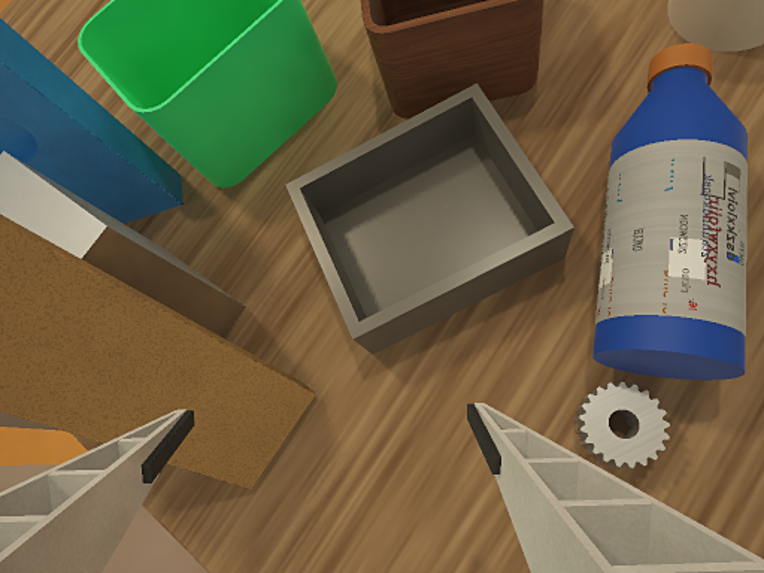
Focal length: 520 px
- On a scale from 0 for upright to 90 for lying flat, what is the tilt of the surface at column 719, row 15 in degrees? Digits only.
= 0
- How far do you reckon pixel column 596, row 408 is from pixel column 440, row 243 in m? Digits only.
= 0.122
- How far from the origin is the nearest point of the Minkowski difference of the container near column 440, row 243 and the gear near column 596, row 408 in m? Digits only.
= 0.070
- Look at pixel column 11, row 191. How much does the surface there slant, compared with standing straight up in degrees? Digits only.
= 90
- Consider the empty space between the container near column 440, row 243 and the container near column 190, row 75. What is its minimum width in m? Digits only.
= 0.059
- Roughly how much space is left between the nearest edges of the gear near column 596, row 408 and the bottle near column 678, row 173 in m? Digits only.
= 0.009
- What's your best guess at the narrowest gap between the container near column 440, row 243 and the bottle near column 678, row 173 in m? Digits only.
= 0.015
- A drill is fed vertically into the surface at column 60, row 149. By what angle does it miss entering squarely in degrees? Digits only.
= 90
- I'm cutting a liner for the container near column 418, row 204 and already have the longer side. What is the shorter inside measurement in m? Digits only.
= 0.088
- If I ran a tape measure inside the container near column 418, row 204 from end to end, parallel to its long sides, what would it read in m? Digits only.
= 0.109
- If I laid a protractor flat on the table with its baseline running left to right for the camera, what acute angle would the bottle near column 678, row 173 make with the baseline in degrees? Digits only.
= 79
